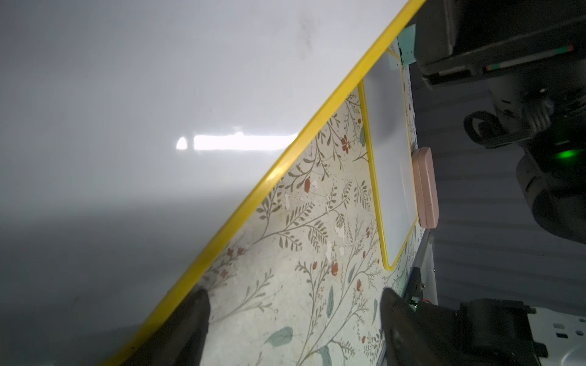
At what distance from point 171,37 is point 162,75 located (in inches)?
0.50

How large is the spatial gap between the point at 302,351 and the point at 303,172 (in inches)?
4.78

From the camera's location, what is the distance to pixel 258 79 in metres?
0.082

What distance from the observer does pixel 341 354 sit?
18.9 cm

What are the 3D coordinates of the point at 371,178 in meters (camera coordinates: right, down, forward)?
(0.100, -0.005, 0.261)

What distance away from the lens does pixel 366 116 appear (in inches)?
9.90

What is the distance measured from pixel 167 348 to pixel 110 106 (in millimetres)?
75

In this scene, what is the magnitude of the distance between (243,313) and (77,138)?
102 millimetres

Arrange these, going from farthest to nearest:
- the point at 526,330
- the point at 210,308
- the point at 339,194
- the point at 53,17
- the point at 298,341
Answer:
the point at 526,330 > the point at 339,194 > the point at 298,341 > the point at 210,308 > the point at 53,17

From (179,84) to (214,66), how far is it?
0.014m

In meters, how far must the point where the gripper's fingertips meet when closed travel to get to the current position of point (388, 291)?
0.043

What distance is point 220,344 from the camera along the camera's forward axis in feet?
0.334

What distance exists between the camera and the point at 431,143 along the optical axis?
51.8 centimetres

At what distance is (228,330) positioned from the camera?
0.105 meters

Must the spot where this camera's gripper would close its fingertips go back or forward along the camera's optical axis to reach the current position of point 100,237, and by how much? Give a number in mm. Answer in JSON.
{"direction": "back", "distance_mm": 25}

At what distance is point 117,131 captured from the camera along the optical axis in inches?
2.69

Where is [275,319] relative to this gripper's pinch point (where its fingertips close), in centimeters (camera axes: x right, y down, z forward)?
(-1.1, 3.0, 3.5)

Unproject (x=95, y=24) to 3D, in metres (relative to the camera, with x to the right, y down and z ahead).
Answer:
(-0.063, -0.048, 0.065)

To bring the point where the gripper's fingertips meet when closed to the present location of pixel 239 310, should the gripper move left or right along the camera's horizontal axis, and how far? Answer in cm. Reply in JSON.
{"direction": "left", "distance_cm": 2.9}

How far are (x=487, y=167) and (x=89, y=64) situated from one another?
646 mm

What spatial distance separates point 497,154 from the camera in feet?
1.472

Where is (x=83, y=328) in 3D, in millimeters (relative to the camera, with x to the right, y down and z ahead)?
(-69, 44, 67)

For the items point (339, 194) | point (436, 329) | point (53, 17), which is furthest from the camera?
point (436, 329)

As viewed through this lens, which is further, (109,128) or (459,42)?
(459,42)

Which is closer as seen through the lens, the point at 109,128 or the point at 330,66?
the point at 109,128

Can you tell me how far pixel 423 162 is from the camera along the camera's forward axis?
413 millimetres

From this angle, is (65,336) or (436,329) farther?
(436,329)
